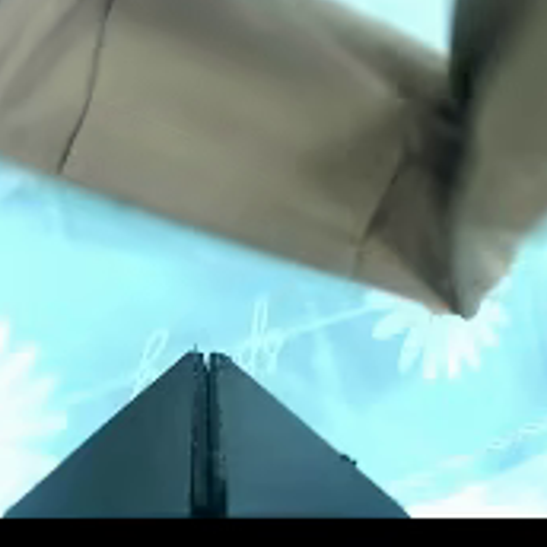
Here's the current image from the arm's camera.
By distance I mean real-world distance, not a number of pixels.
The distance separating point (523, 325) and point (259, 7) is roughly 27.6 cm.
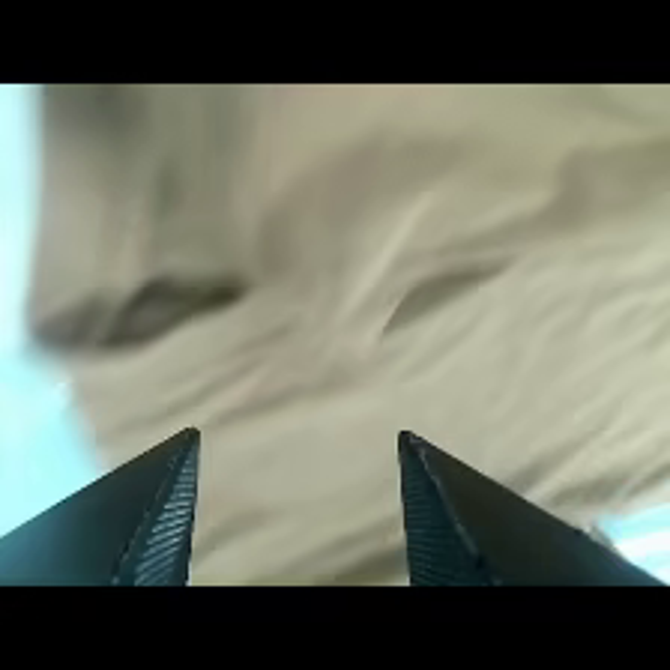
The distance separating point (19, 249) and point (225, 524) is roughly 14.7 cm.
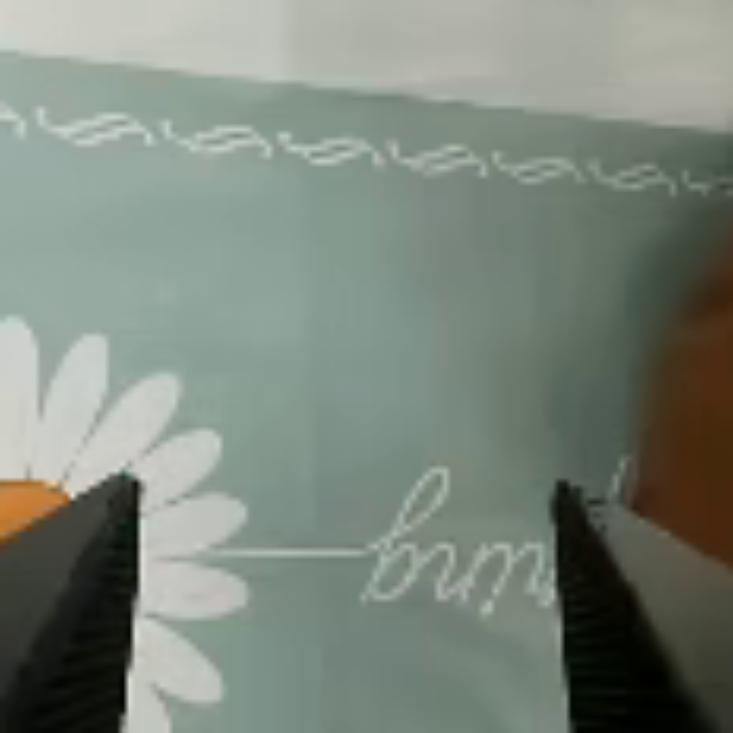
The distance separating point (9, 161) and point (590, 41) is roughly 19.3 cm.
